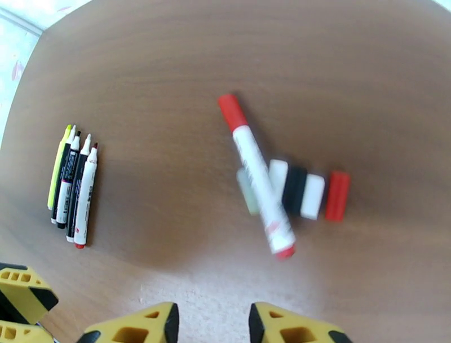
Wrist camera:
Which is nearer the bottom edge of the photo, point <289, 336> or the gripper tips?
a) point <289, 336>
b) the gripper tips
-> a)
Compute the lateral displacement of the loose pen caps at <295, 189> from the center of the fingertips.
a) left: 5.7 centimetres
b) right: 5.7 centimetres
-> b)
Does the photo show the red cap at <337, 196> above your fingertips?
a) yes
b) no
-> a)
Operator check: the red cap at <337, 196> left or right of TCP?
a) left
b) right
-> b)
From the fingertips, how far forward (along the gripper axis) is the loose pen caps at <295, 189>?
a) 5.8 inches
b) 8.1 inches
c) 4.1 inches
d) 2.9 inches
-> c)
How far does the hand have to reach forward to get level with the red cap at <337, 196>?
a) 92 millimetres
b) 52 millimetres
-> a)
